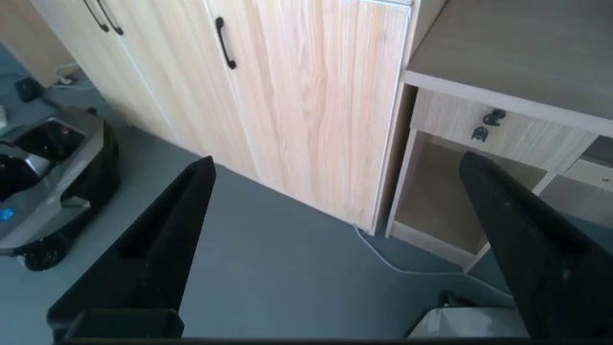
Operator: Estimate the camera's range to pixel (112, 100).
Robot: Approximately 130.0 centimeters.
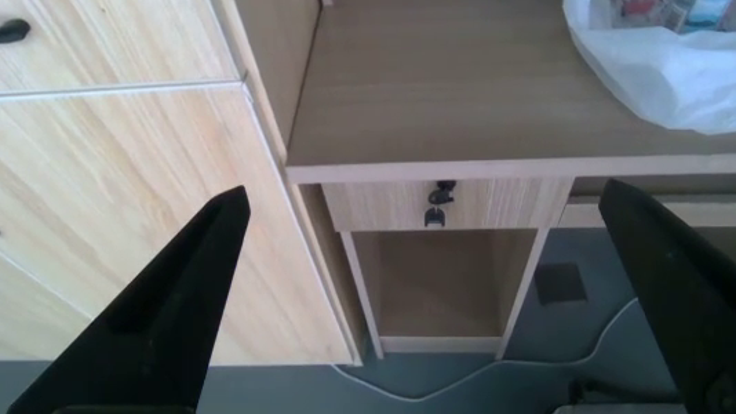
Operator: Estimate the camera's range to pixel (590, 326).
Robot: Approximately 105.0 centimeters.
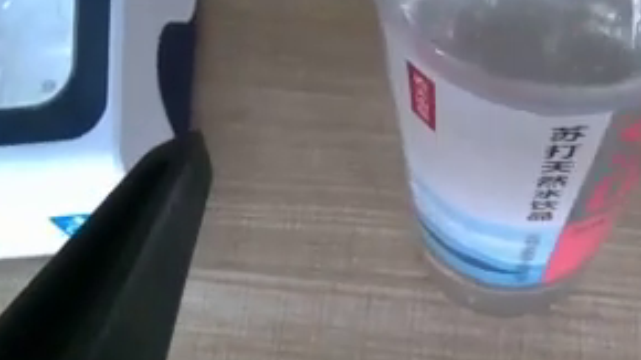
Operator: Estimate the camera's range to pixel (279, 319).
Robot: Approximately 23.4 centimeters.
